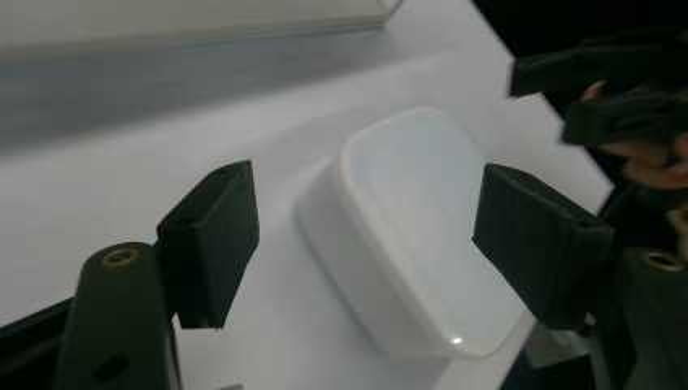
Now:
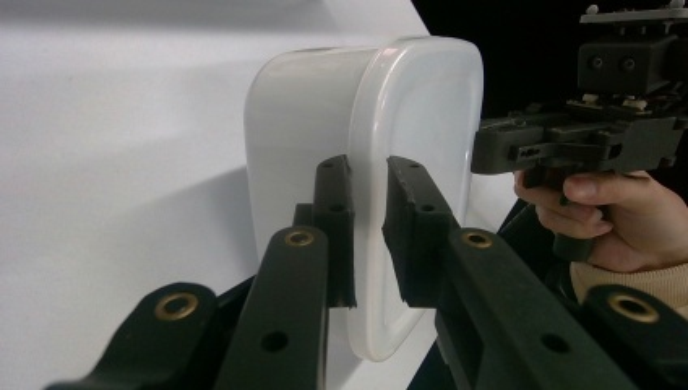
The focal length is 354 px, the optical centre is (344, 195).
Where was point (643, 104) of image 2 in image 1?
out of view
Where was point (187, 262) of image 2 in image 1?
[297, 292]
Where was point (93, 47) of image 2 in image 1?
[214, 121]
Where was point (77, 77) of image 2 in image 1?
[206, 148]
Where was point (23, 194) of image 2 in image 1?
hidden
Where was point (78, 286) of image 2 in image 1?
hidden
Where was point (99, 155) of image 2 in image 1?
hidden
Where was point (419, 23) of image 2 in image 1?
[485, 27]
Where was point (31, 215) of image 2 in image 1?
hidden
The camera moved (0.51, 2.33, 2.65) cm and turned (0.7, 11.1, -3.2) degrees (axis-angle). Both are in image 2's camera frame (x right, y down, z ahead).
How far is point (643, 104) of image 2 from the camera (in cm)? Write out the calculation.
Same point in image 1: out of view, so can't triangulate
Estimated depth ≈ 21.1 cm
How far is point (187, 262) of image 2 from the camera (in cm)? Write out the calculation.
Same point in image 1: (297, 292)
Lens distortion: small
With the camera's turn undone = (297, 292) rotated by (-0.7, -11.1, 3.2) degrees = (218, 297)
Disparity in y = 297 - 262 = 35 px
Pixels from centre = 297 - 195 = 102 px
Depth = (focal length * move down - pixels from centre * move ahead) / disparity = (354 * 2.33 - 102 * 2.65) / 35 = (824.82 - 270.3) / 35 = 554.52 / 35 = 15.8 cm
